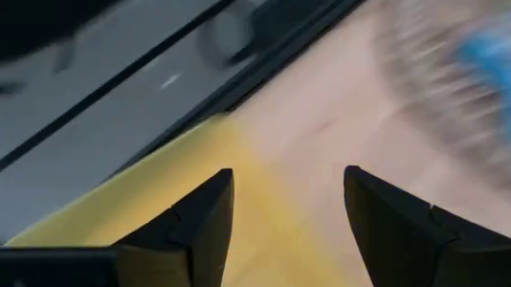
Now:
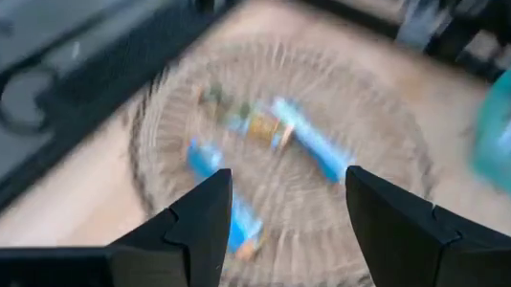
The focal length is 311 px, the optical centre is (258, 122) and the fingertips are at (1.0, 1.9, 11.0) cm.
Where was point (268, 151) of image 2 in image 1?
out of view
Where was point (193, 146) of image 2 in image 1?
[461, 37]
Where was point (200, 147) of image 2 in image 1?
[470, 38]
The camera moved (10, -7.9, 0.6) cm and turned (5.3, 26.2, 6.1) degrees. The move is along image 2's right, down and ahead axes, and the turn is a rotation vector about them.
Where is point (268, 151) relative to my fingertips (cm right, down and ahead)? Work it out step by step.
Match in image 1: out of view, so can't triangulate
Estimated depth ≈ 37.3 cm
Right of the camera = (x - centre x) × depth / focal length = (268 - 258) × 37.3 / 311 = 1.2 cm
Down from the camera = (y - centre y) × depth / focal length = (151 - 122) × 37.3 / 311 = 3.5 cm
From the fingertips = (right, down, depth) - fingertips = (1.2, 3.5, 37.3) - (1.0, 1.9, 11.0) = (0.2, 1.6, 26.3) cm
Between the fingers? no
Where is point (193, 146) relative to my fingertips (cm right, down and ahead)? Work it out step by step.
Match in image 1: (461, 37)
Lens distortion: small
Without the rotation = (461, 37) rotated by (-5.3, -26.2, -6.1) degrees = (287, 67)
Shift in x = 287 - 193 = 94 px
Pixels from centre = 287 - 258 = 29 px
Depth = (focal length × move right - pixels from centre × move ahead) / shift = (311 × 10 - 29 × 0.6) / 94 = (3110 - 17.4) / 94 = 3092.6 / 94 = 32.9 cm
Right of the camera = (x - centre x) × depth / focal length = (193 - 258) × 32.9 / 311 = -6.9 cm
Down from the camera = (y - centre y) × depth / focal length = (146 - 122) × 32.9 / 311 = 2.5 cm
From the fingertips = (right, down, depth) - fingertips = (-6.9, 2.5, 32.9) - (1.0, 1.9, 11.0) = (-7.9, 0.6, 21.9) cm
Between the fingers? no
